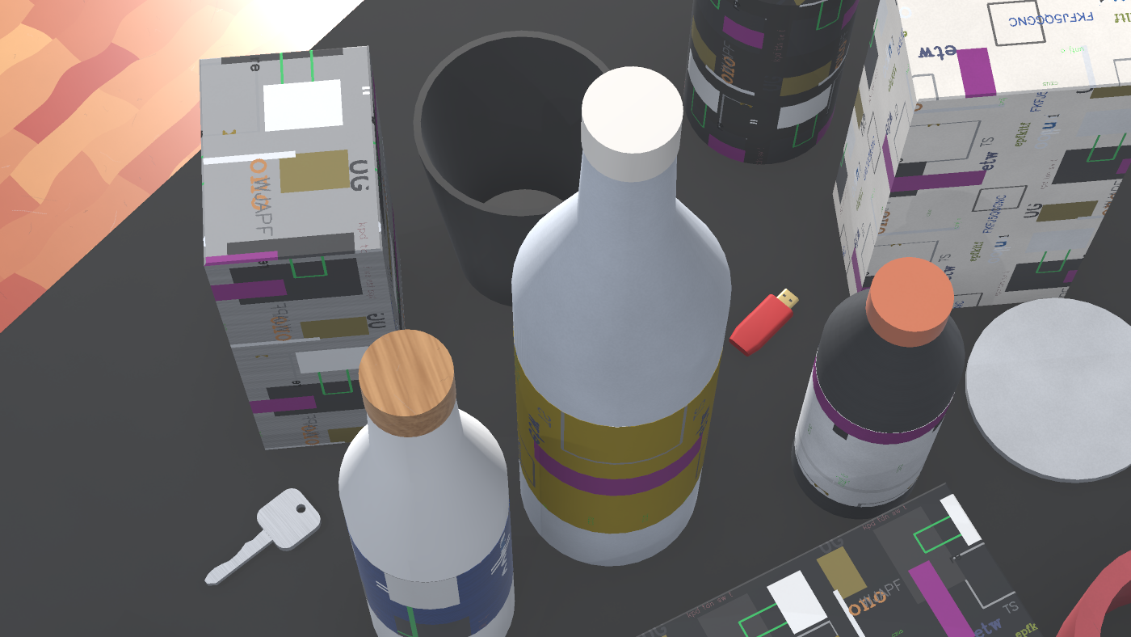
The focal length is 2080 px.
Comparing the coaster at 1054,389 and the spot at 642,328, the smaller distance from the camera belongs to the spot at 642,328.
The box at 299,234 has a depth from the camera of 74 centimetres.
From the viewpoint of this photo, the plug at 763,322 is 91 centimetres away.
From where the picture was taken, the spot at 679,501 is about 83 centimetres away.
